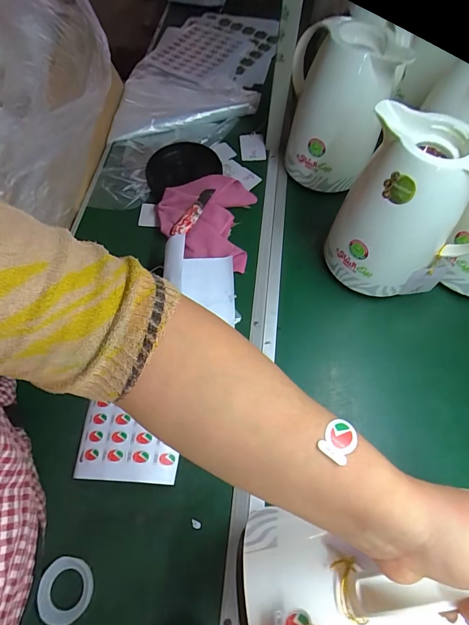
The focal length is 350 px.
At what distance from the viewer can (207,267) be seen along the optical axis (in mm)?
590

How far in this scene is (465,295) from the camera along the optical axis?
57.8 cm

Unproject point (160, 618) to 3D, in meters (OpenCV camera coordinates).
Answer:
(-0.080, 0.332, 0.385)

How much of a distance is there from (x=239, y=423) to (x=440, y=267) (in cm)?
44.4

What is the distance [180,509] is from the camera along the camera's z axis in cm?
43.3

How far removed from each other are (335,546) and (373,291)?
38.0cm

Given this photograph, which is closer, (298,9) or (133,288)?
(133,288)

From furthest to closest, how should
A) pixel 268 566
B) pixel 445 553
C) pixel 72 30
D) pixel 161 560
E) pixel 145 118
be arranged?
pixel 145 118 → pixel 72 30 → pixel 161 560 → pixel 268 566 → pixel 445 553

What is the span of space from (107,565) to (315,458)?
0.344 m

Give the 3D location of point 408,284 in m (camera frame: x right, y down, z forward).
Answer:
(0.269, -0.044, 0.548)

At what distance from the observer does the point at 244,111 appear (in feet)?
2.550

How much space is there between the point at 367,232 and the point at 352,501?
37.7 centimetres

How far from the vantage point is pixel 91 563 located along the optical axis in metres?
0.407

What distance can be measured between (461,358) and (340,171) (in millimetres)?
378

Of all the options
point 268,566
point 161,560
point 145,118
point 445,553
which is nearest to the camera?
point 445,553

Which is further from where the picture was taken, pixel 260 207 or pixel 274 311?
pixel 260 207

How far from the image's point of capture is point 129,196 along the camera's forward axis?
66.6 cm

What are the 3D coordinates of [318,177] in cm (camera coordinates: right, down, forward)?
(15.6, -25.2, 66.3)

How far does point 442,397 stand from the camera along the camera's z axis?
545mm

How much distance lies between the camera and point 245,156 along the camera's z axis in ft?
2.362

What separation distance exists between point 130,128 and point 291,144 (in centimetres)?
33.0

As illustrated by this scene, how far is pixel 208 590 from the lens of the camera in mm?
396

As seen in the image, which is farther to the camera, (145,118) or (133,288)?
(145,118)
